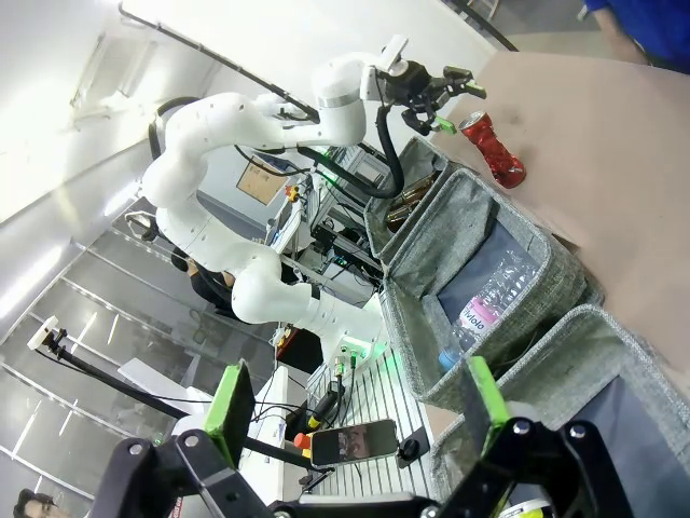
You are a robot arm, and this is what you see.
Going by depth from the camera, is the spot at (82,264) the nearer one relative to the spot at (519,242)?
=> Nope.
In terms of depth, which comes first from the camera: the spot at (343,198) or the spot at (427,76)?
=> The spot at (427,76).
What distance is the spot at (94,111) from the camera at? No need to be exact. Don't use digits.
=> Two hundred twenty-eight centimetres.
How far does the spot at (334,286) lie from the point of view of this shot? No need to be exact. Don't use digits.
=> Two hundred sixty-four centimetres.
